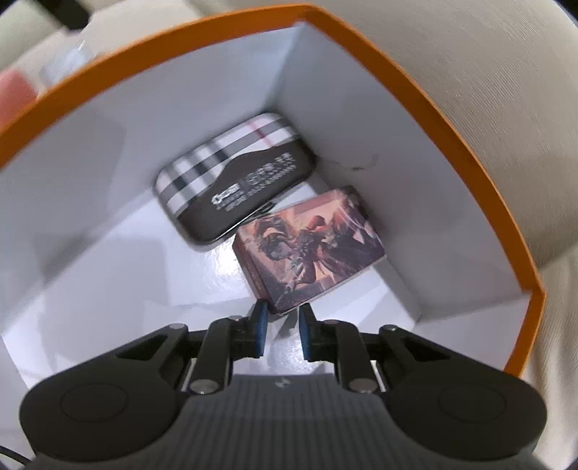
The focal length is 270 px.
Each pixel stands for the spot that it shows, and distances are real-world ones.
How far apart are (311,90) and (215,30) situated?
0.088m

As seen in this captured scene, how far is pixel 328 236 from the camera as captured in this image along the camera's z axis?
0.173 meters

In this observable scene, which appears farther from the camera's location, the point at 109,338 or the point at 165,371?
the point at 109,338

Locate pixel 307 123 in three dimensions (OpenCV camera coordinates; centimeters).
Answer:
(1.4, -9.3, 18.9)

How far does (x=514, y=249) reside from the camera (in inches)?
4.72

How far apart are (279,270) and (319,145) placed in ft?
0.335

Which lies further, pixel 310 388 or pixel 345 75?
pixel 345 75

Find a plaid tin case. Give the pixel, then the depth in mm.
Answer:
(235,184), 167 mm

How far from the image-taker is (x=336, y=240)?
173 millimetres

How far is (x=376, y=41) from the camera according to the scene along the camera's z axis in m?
0.190

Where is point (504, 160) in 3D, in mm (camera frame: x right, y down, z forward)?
(192, -75, 171)

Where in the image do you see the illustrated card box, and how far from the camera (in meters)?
[311, 250], 0.167 meters

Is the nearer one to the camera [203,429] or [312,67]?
[203,429]

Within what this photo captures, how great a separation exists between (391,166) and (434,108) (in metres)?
0.052

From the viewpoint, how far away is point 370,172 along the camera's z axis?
0.585 feet

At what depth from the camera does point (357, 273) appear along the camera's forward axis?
17.2 centimetres

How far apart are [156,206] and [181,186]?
2.5 cm

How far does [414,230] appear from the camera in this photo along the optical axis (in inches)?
7.02

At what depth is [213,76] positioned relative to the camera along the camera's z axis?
0.405 ft
